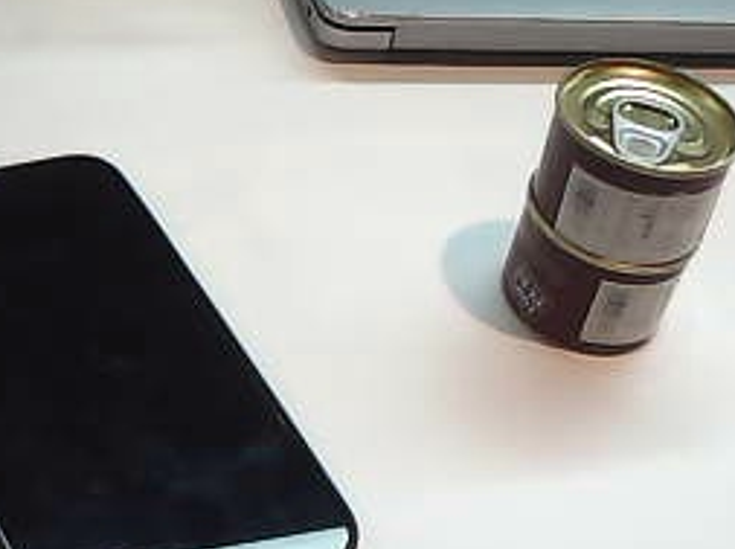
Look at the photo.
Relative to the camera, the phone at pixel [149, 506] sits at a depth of 0.317 m.
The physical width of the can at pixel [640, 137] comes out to 0.049 m.
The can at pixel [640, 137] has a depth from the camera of 0.370 m.
